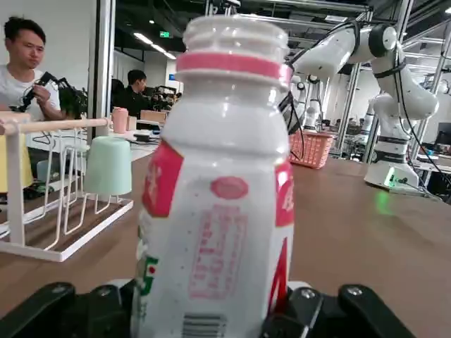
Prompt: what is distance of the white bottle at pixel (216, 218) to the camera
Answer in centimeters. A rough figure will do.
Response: 8 centimeters

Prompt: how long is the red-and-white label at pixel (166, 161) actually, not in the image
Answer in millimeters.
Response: 23 millimeters

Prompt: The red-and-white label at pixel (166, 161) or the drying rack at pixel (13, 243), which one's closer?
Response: The red-and-white label

